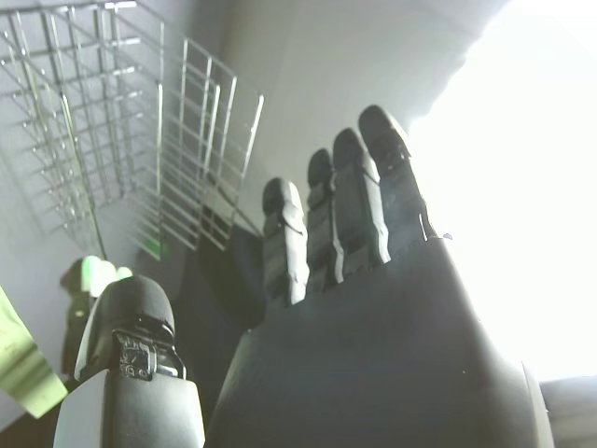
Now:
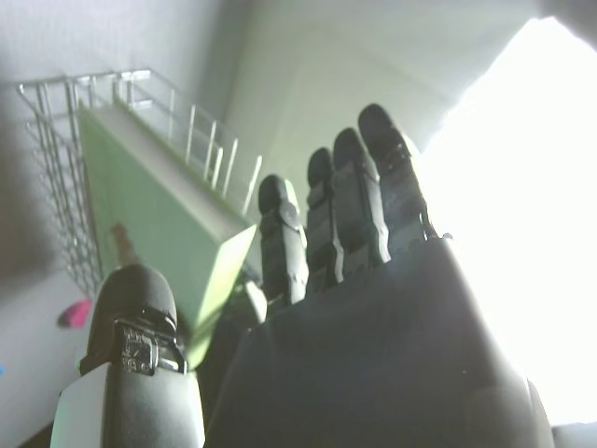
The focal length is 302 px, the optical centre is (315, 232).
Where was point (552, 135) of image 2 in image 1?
[578, 74]
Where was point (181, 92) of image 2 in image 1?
[171, 25]
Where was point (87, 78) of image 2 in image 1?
[65, 9]
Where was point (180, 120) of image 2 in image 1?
[172, 58]
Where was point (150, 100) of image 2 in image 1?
[138, 37]
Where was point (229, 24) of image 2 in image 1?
out of view
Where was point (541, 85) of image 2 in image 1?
[571, 15]
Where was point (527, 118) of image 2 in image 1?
[553, 54]
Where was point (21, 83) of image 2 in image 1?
out of view
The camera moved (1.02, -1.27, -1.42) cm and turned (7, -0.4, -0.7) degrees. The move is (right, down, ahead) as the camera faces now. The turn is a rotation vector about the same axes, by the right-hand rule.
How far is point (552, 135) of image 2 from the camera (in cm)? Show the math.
Same point in image 1: (578, 74)
Lens distortion: too large to triangulate
Depth by eye ≈ 32.2 cm
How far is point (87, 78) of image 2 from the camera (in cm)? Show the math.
Same point in image 1: (65, 9)
Lens distortion: too large to triangulate
Depth by eye ≈ 26.2 cm
